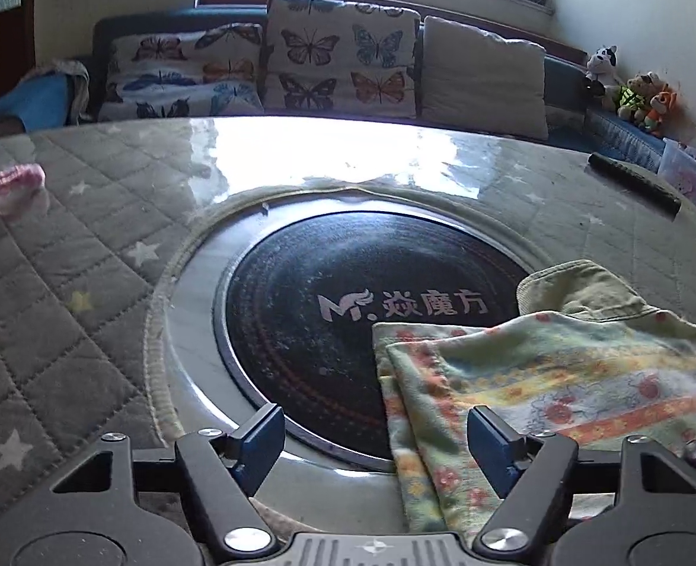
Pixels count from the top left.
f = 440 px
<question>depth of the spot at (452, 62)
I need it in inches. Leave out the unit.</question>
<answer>65.3</answer>
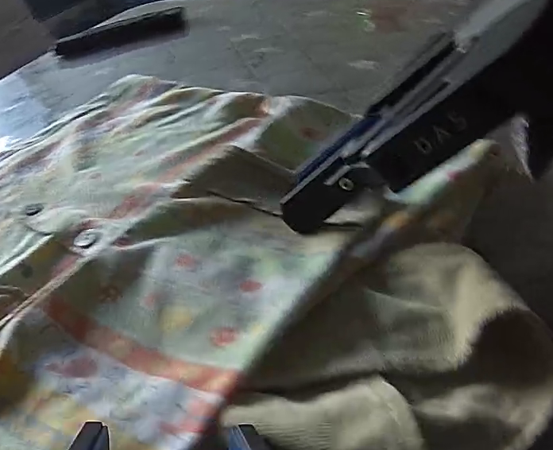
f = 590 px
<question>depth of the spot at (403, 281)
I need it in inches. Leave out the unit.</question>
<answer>9.0</answer>
